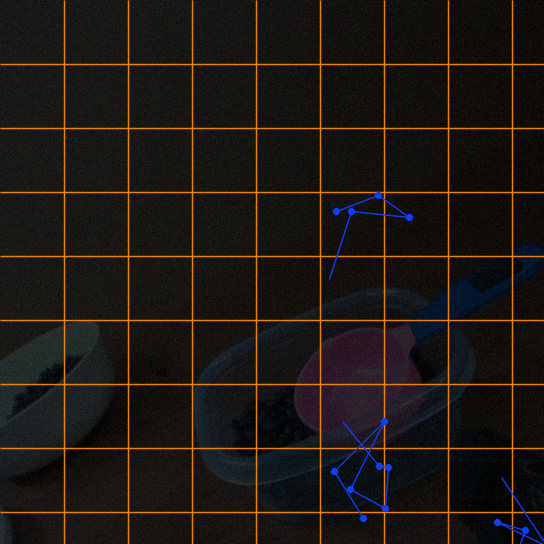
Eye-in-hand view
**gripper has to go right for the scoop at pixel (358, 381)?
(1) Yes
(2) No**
1

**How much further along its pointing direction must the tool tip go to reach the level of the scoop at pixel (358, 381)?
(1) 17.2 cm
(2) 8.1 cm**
1

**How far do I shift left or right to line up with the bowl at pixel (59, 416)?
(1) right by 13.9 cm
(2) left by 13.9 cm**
2

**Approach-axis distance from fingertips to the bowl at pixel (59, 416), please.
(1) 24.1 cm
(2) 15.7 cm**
1

